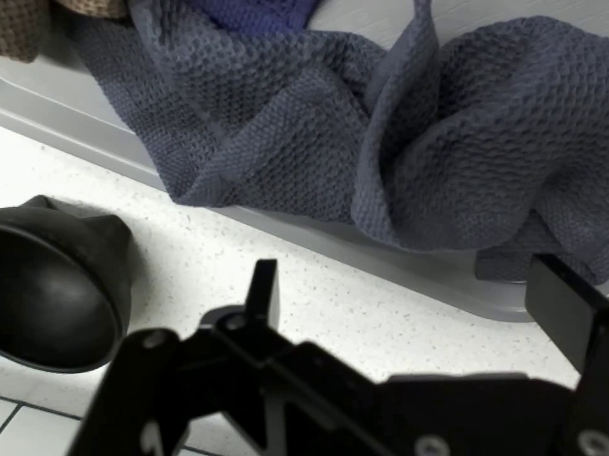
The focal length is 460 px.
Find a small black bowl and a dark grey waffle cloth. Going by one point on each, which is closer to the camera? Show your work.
Small black bowl: at (26, 292), depth ≈ 32.6 cm
Dark grey waffle cloth: at (262, 133), depth ≈ 21.2 cm
Comparison: 21.2 < 32.6
Closer: dark grey waffle cloth
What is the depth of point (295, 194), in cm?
23.9
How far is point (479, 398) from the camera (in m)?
0.09
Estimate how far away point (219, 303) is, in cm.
33.9
